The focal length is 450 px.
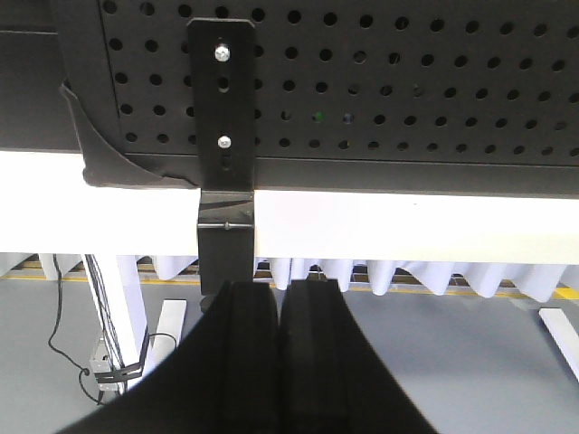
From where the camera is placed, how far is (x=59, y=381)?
1.042 metres

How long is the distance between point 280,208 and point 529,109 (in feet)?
0.481

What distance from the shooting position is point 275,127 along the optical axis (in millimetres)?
243

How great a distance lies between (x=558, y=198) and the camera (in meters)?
0.278

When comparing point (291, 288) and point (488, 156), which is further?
point (488, 156)

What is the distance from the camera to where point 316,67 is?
0.735 feet

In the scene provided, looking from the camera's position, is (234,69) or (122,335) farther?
(122,335)

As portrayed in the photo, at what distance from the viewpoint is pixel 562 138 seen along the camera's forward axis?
9.99 inches

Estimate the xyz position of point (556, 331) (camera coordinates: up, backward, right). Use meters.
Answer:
(-0.367, -1.211, 0.756)

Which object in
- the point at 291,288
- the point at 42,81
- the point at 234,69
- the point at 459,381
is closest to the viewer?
the point at 291,288

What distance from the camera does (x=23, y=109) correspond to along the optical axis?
269 millimetres

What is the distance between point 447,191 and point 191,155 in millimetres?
157

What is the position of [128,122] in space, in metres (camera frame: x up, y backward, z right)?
(0.041, -0.243, -0.082)

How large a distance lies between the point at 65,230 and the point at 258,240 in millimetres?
108

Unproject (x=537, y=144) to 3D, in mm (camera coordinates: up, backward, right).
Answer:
(30, -255, 148)

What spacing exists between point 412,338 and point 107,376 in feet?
2.559

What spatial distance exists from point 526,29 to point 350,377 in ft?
0.691

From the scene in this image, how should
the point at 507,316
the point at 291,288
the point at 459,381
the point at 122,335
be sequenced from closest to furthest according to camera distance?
1. the point at 291,288
2. the point at 122,335
3. the point at 459,381
4. the point at 507,316

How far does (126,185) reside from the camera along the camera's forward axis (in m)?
0.269

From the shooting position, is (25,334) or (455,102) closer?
(455,102)

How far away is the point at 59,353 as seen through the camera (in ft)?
3.601

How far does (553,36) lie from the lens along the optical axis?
21.9 cm

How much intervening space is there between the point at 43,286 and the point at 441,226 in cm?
127.8
